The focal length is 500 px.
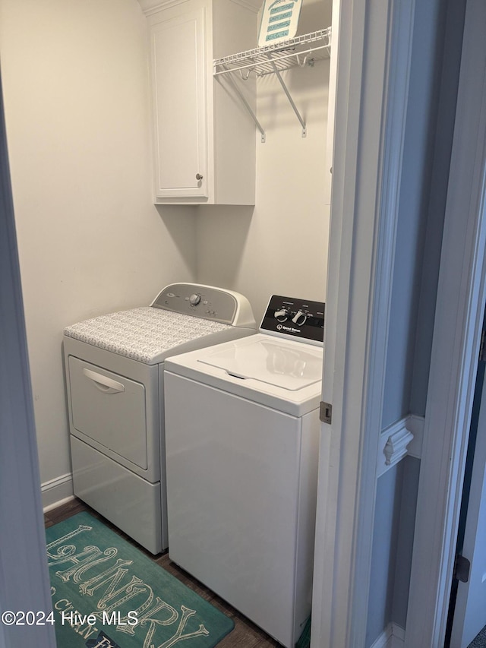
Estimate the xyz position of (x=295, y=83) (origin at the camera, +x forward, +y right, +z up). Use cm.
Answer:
(225, 24, 108)

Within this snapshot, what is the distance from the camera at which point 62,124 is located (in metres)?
2.19

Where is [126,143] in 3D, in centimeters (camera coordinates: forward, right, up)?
(242, -57, 88)

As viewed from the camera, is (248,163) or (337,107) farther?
(248,163)

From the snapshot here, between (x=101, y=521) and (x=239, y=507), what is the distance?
0.95m

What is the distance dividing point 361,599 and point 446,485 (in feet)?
1.25

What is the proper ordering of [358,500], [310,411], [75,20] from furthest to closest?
[75,20] > [310,411] > [358,500]

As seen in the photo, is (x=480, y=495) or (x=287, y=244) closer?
(x=480, y=495)

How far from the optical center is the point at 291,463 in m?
1.48

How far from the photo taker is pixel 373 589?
4.67 feet

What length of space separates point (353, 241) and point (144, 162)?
1704 millimetres

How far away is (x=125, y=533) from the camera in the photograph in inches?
87.2

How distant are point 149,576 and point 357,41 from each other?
1.93 metres

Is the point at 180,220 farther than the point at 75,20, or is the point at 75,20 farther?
the point at 180,220

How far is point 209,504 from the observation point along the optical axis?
5.86ft

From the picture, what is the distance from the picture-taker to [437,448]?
1350 mm

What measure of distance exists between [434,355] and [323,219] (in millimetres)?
1114

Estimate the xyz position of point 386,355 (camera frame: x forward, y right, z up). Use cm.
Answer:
(121, 35, -8)

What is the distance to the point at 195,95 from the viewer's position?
7.43ft

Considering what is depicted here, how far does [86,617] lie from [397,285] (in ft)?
5.17

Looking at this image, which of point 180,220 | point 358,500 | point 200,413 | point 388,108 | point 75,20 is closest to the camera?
point 388,108

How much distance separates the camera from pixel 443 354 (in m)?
1.30

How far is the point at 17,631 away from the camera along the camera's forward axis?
64 centimetres
